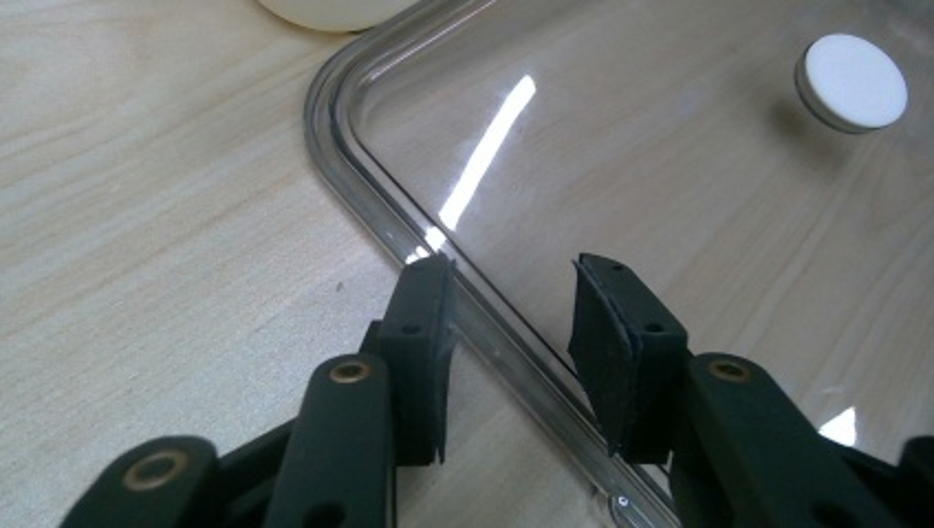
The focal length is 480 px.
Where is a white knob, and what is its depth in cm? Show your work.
Position in the image: (846, 75)
Edge pixels: (811, 45), (889, 123)
Size in the image = sqrt((889 - 811)**2 + (123 - 45)**2) = 110 px
Actual size ~ 3.6 cm
Distance = focal length * actual size / size in the image = 480 * 3.6 / 110 = 15.7 cm
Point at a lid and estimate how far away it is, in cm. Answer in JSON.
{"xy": [542, 130], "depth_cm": 14.7}
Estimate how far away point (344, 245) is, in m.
0.118
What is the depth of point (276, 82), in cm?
13.2
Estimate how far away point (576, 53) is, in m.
0.165
